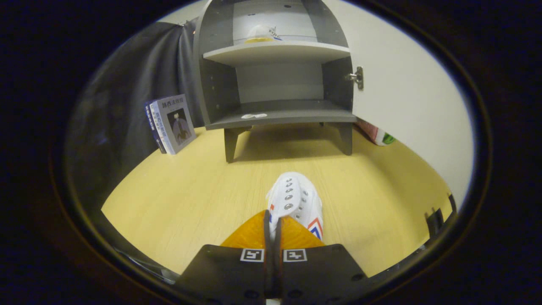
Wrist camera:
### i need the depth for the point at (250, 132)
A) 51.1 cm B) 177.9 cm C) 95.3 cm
A) 51.1 cm

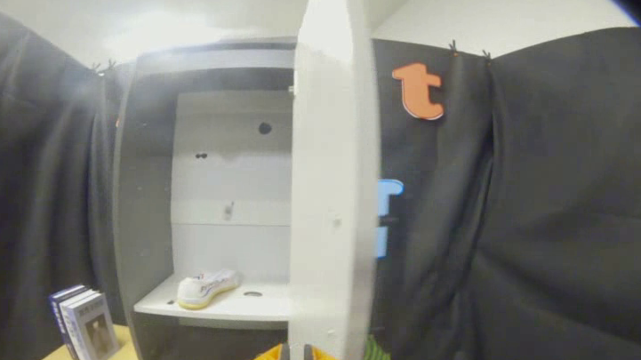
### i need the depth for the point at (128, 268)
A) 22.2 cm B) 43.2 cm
B) 43.2 cm

